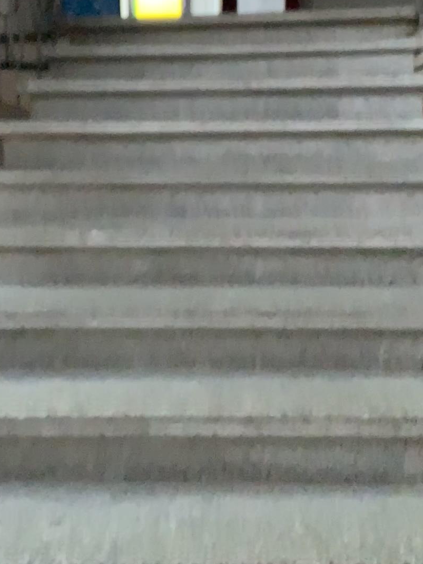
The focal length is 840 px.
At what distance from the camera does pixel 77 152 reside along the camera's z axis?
2.96m

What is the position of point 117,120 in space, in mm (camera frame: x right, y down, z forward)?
(-351, -597, 3094)

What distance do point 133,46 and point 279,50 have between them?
0.63 meters

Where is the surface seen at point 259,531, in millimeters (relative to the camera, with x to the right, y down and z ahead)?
(90, 469, 1656)

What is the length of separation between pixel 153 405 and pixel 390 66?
2.00 m

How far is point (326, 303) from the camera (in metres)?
2.18

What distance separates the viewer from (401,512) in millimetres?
1729

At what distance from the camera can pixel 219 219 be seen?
8.30ft

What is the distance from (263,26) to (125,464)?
7.78 ft

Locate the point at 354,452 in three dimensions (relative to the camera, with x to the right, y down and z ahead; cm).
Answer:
(31, 37, 188)

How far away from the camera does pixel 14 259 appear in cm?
242

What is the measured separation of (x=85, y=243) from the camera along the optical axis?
7.99ft

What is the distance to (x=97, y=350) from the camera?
215cm

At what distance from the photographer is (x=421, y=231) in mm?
2425

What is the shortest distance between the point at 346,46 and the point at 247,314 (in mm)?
1752

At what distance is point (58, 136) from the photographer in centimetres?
302
